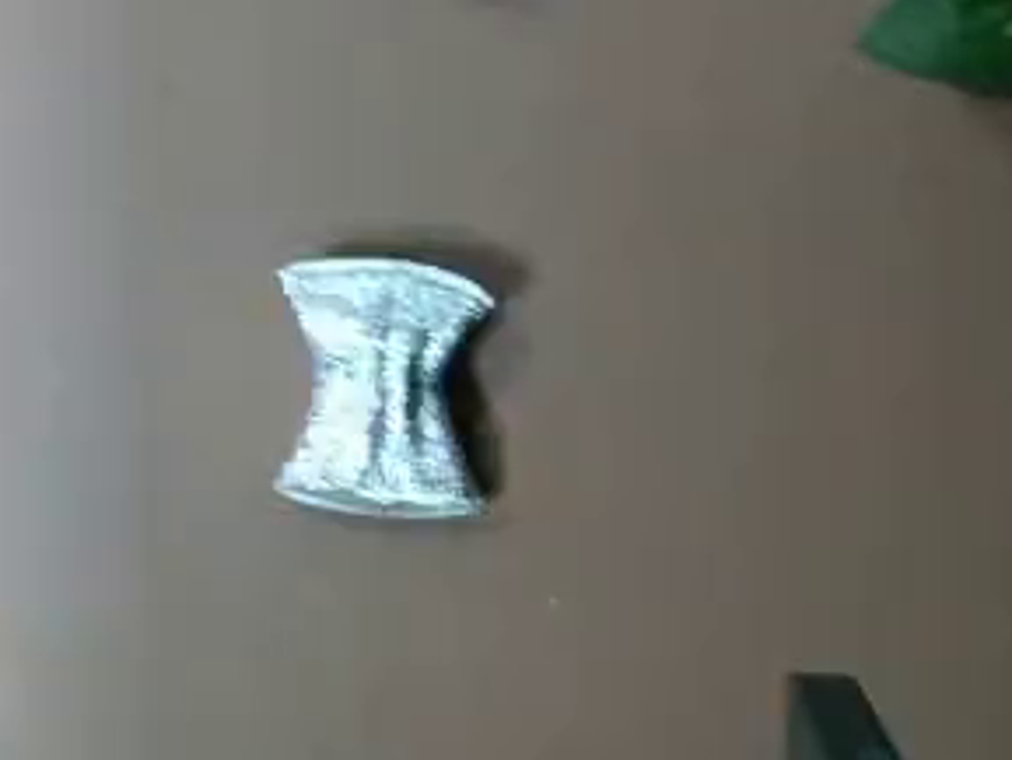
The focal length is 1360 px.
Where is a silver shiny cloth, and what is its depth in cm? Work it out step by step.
Pixel: (383, 316)
Endpoints: (376, 512), (390, 260)
Apparent size = √((390 - 376)² + (512 - 260)²) = 252 px
Actual size ≈ 11.4 cm
Depth = focal length × actual size / apparent size = 1360 × 11.4 / 252 = 61.5 cm
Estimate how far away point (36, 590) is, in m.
0.64
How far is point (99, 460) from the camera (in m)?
0.64
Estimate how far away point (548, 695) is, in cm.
63.6
